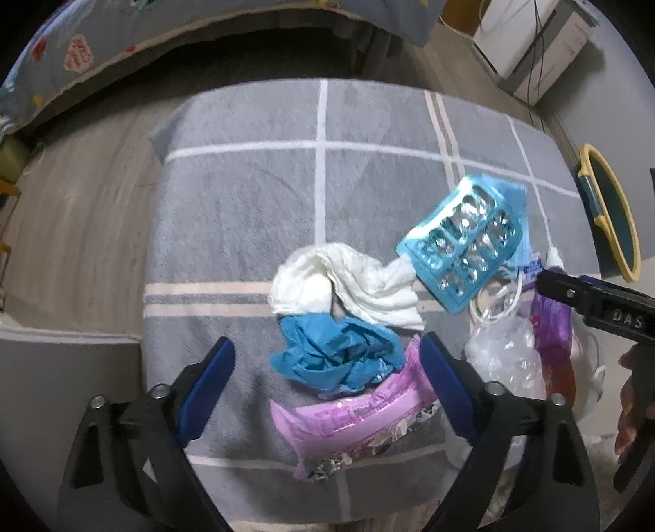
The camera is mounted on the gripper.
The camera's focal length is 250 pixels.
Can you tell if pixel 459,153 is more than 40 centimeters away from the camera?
no
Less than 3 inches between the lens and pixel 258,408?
no
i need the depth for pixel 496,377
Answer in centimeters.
Looks like 12.0 centimeters.
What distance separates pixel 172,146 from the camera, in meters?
The camera is 0.178 meters from pixel 172,146.
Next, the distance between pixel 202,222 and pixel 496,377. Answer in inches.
Best guess: 8.9 inches.
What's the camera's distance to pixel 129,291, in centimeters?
Pixel 129,291 sits about 36.4 centimeters away.
